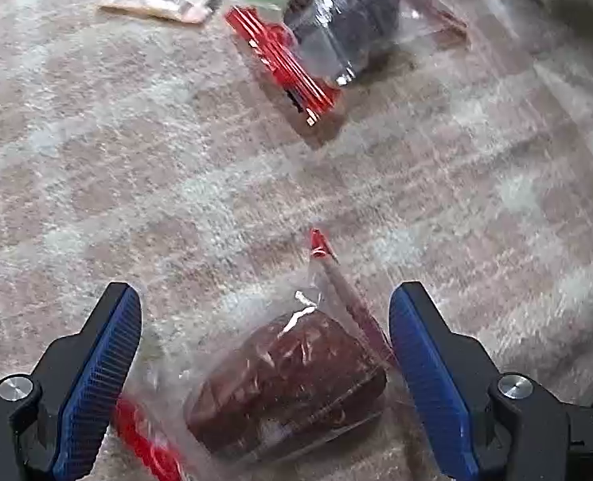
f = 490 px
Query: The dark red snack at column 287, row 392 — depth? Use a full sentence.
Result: Seen from the camera, the dark red snack at column 287, row 392 lies at a depth of 11.7 cm.
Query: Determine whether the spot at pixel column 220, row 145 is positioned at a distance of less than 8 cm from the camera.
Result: no
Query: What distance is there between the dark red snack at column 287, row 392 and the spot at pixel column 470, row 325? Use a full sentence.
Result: The actual distance between the dark red snack at column 287, row 392 and the spot at pixel column 470, row 325 is close to 6.0 cm.
